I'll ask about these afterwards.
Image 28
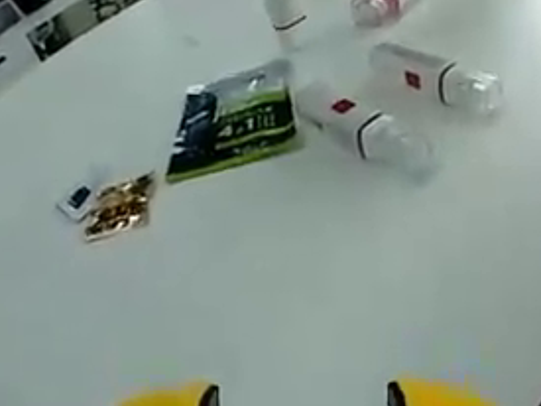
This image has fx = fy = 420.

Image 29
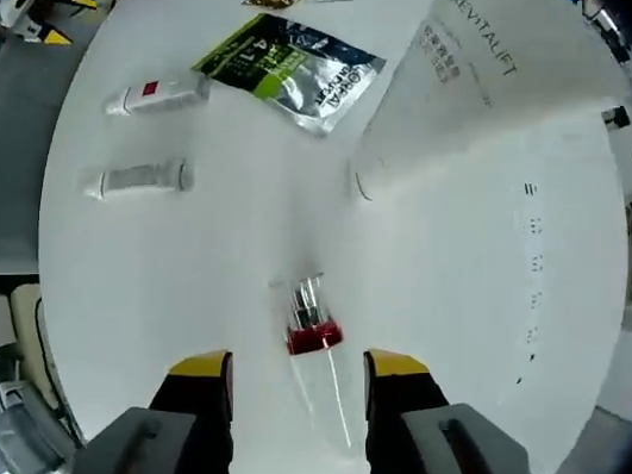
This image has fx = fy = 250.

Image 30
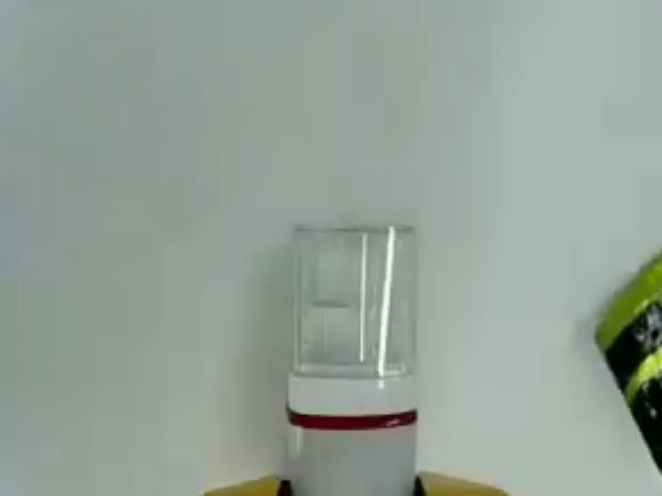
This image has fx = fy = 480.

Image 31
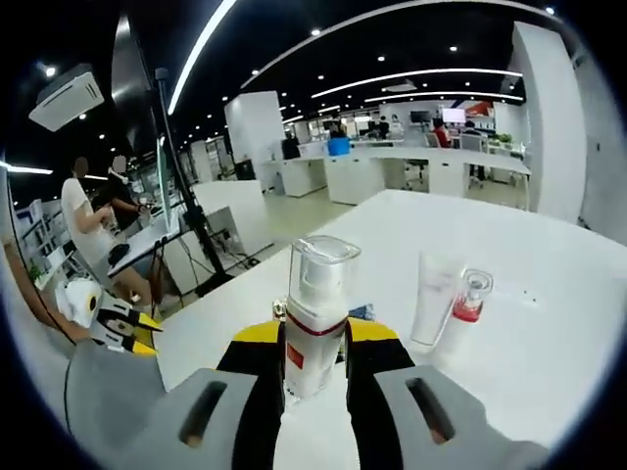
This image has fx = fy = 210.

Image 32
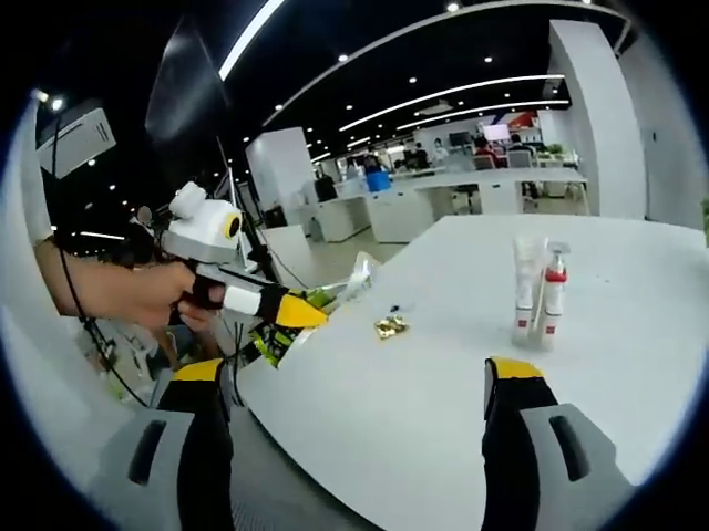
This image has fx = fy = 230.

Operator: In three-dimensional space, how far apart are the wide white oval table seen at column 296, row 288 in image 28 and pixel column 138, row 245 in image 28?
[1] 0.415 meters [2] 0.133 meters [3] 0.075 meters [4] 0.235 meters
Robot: [2]
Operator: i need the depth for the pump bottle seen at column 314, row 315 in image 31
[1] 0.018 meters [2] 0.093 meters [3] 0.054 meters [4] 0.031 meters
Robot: [2]
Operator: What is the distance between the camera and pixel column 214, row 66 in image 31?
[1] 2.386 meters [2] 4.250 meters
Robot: [1]
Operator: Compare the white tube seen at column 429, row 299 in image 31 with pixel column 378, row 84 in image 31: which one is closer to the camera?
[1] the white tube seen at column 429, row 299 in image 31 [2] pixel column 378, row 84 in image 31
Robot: [1]
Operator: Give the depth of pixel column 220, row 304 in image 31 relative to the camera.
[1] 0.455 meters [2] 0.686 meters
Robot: [1]
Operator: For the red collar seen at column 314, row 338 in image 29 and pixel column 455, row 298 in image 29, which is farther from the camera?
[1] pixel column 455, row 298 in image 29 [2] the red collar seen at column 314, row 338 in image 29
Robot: [1]
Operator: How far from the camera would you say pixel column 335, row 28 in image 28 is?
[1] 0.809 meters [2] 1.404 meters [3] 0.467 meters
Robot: [3]
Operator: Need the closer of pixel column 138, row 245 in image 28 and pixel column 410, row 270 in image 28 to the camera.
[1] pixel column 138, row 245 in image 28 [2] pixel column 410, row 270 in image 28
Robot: [2]
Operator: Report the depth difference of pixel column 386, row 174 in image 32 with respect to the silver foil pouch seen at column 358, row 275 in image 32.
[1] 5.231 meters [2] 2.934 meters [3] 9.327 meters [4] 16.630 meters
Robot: [2]
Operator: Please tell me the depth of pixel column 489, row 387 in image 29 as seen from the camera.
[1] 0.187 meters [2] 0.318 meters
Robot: [1]
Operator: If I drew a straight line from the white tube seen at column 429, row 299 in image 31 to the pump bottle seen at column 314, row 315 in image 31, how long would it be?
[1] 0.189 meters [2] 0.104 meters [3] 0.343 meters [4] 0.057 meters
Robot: [1]
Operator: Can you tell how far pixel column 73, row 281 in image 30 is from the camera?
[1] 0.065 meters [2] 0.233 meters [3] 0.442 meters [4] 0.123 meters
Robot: [4]
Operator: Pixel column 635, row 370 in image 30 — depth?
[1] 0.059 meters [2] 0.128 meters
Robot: [2]
